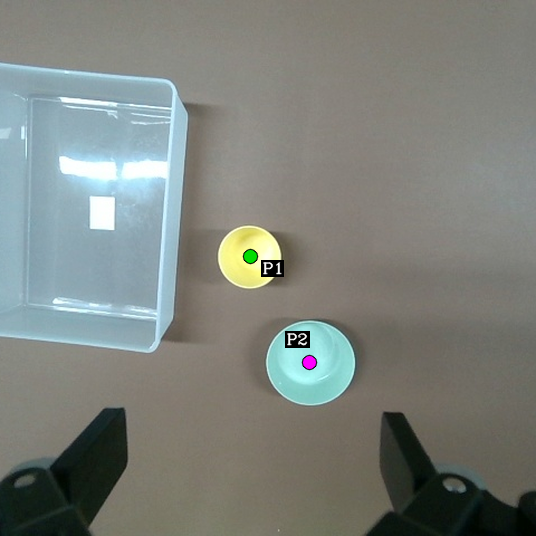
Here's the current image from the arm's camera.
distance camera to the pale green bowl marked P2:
0.630 m
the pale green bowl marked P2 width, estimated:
0.127 m
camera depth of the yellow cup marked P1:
0.608 m
